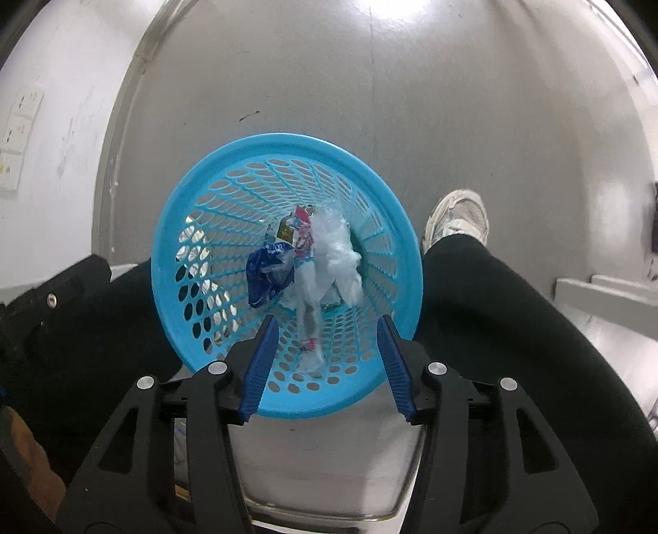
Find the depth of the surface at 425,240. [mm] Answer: Estimated at 410 mm.
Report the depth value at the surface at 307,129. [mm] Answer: It's roughly 436 mm from the lens.
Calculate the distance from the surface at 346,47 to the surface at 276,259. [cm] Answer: It comes to 48.2 cm.
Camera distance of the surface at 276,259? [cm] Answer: 35.0 cm, roughly.
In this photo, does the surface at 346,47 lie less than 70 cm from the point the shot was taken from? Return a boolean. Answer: true
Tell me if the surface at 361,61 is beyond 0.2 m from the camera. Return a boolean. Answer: true
